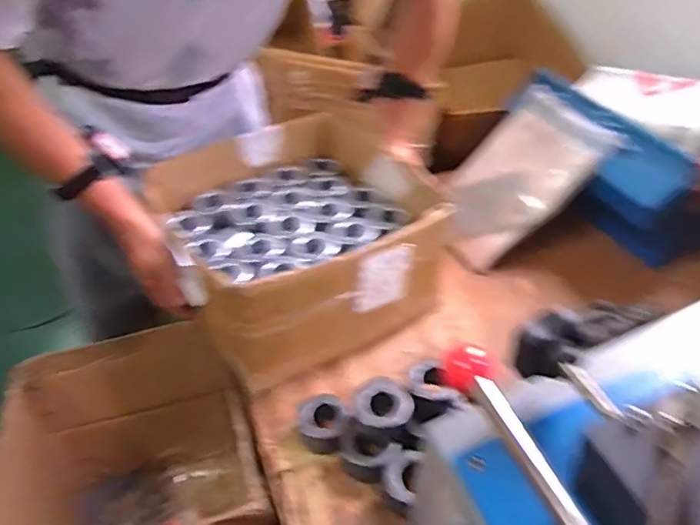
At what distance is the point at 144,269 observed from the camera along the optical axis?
709 mm

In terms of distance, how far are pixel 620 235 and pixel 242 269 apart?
23.74 inches

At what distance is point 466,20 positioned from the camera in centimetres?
134.9

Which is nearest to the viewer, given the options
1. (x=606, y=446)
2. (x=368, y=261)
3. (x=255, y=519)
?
(x=606, y=446)

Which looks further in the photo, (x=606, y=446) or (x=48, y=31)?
(x=48, y=31)

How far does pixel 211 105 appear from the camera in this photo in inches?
34.44

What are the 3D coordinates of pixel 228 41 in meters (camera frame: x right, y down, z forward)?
(-0.166, -0.301, 0.783)

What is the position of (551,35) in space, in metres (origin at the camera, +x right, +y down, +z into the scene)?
(0.467, -0.527, 1.333)

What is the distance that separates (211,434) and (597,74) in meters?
0.911

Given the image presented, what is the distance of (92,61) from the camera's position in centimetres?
74.7

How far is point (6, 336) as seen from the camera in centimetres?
168.0

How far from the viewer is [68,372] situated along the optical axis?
793mm

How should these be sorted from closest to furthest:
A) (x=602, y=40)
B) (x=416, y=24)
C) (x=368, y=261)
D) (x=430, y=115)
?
(x=368, y=261) → (x=416, y=24) → (x=430, y=115) → (x=602, y=40)

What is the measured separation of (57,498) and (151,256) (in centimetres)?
46.4

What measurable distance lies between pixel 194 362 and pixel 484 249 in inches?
18.40

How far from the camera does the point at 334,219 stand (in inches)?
32.39

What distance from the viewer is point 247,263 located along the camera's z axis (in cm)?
75.2

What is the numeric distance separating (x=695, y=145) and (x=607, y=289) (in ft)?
0.769

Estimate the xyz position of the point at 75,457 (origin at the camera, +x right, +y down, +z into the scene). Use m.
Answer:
(-0.432, 0.307, 0.904)

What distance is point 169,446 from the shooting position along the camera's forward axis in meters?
0.955

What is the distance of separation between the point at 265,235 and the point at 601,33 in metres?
0.952

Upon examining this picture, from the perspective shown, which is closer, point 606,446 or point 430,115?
point 606,446

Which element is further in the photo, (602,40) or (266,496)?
(602,40)
